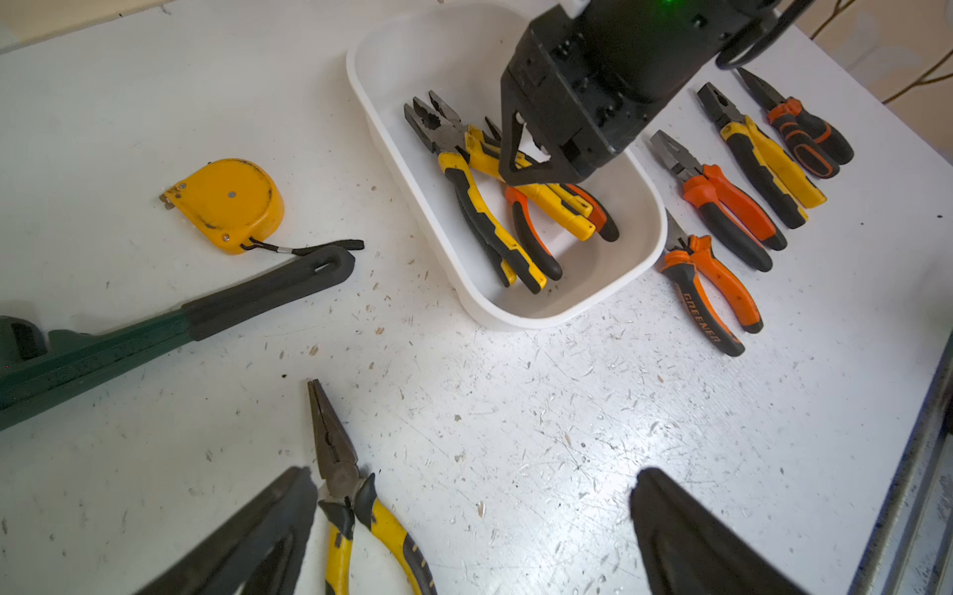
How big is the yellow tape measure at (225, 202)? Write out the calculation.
Actual span ≈ 6.1 cm
Edges: (202, 168), (251, 240)
Apparent span = √((251 − 202)² + (240 − 168)²) = 87 px
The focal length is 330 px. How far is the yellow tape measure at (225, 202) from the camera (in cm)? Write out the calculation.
Distance = focal length × actual span / apparent span = 330 × 6.1 / 87 = 23.1 cm
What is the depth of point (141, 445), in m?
0.197
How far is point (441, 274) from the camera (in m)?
0.262
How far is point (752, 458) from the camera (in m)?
0.263
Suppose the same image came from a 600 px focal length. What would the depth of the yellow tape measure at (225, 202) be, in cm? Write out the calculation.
Distance = focal length × actual span / apparent span = 600 × 6.1 / 87 = 42.1 cm
